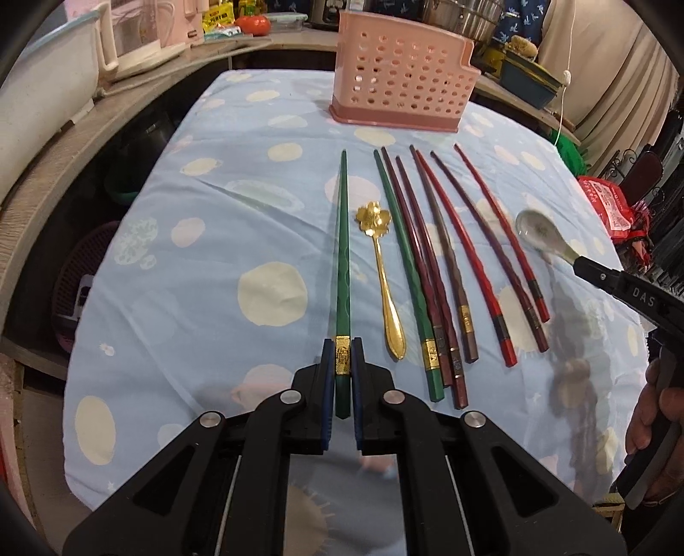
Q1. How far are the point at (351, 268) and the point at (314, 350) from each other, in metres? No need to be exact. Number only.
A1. 0.06

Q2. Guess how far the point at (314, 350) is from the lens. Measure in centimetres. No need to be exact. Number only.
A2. 15

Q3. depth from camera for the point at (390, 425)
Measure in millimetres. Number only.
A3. 65

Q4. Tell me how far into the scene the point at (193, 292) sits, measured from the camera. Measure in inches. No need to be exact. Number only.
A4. 6

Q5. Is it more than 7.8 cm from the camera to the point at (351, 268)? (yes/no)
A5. Yes

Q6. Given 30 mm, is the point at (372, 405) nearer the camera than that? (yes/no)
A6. No

